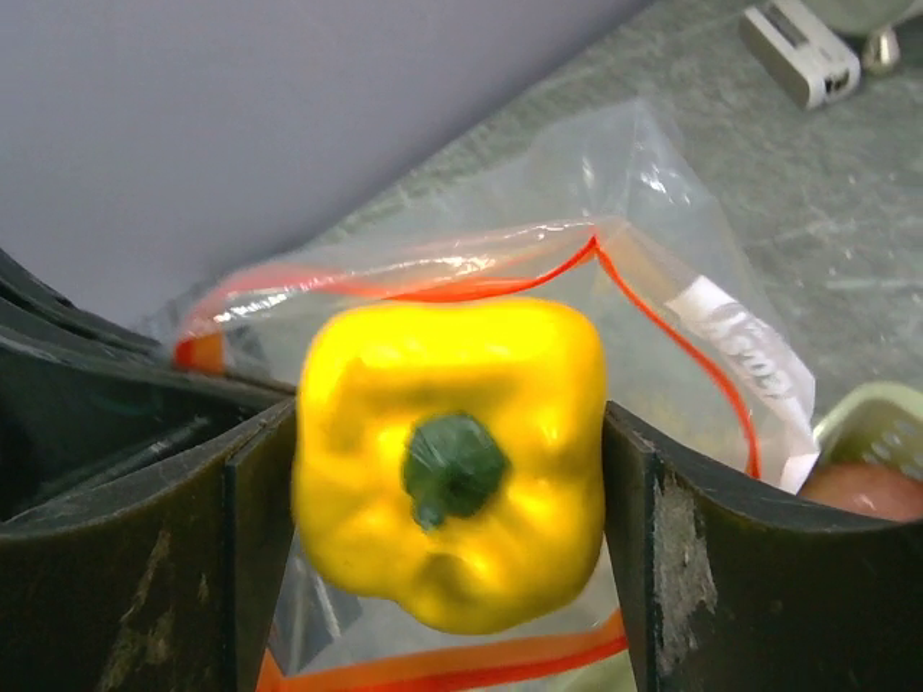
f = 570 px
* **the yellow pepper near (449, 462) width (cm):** 6
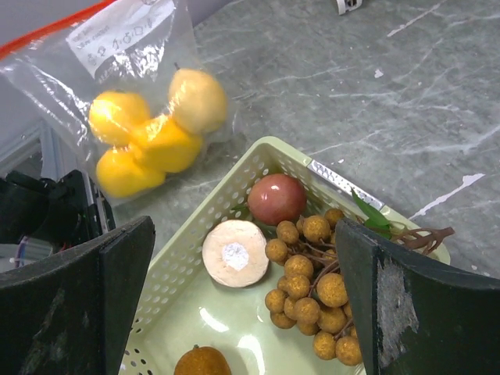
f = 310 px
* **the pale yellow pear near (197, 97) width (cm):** 7
